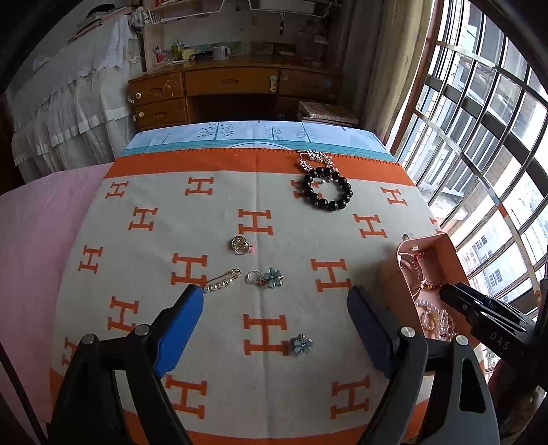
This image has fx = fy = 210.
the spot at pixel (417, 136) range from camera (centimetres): 71.6
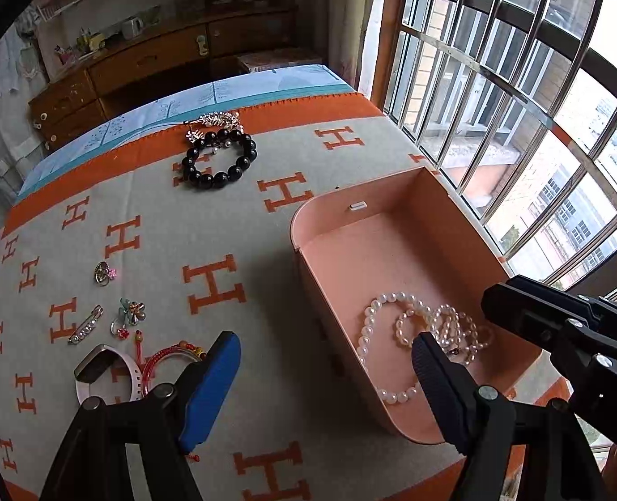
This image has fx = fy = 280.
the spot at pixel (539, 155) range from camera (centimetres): 39.8
